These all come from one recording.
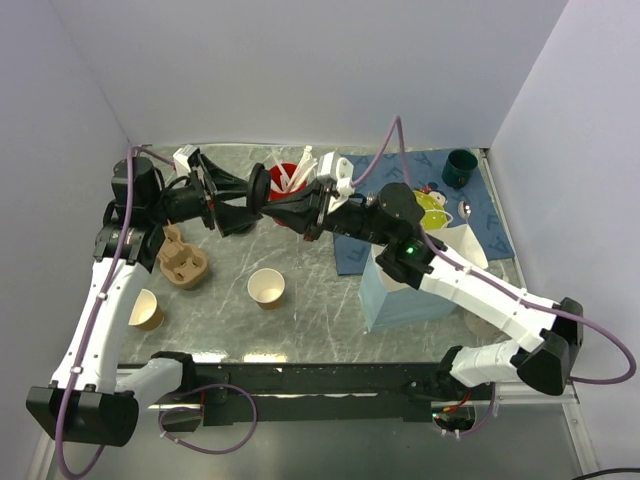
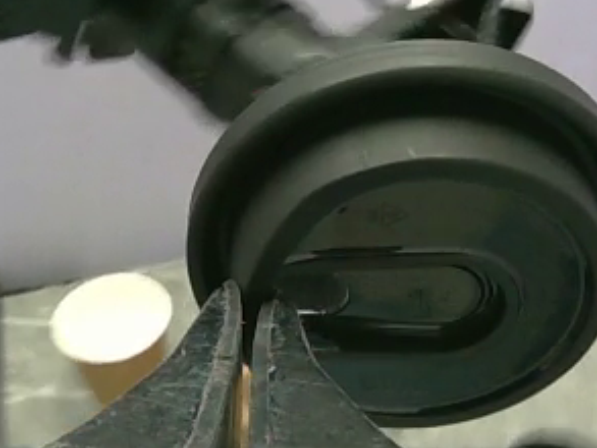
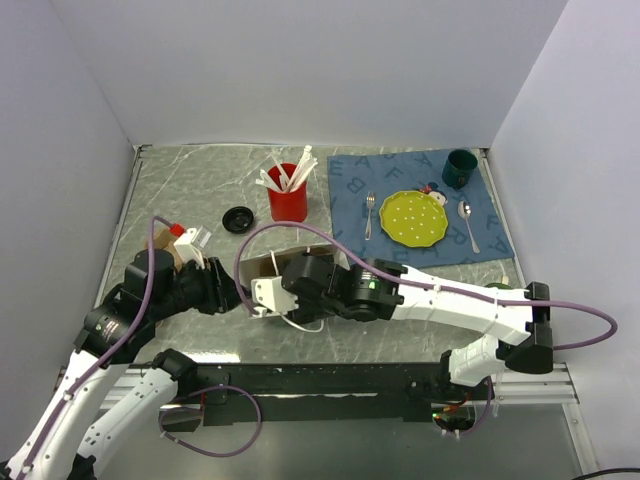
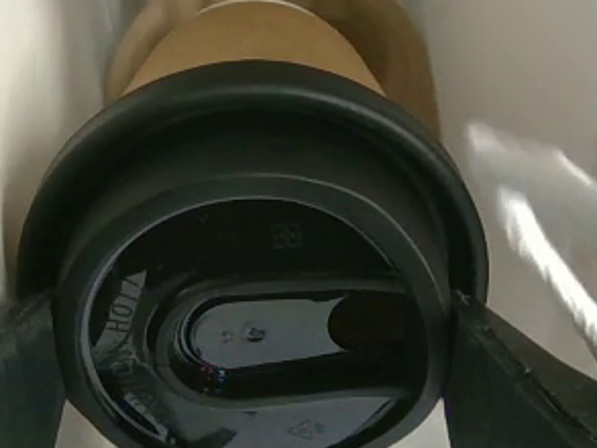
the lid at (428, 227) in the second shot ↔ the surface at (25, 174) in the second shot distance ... 0.651 meters
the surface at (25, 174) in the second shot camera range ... 0.729 meters
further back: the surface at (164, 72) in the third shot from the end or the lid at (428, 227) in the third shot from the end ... the surface at (164, 72) in the third shot from the end
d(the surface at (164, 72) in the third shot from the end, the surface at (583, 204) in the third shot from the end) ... 0.222 meters
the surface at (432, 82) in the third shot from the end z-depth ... 0.132 meters
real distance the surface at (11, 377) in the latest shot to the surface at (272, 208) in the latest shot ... 0.047 meters
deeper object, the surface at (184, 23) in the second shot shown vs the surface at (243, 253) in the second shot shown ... the surface at (184, 23) in the second shot shown
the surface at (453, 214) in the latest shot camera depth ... 0.140 meters
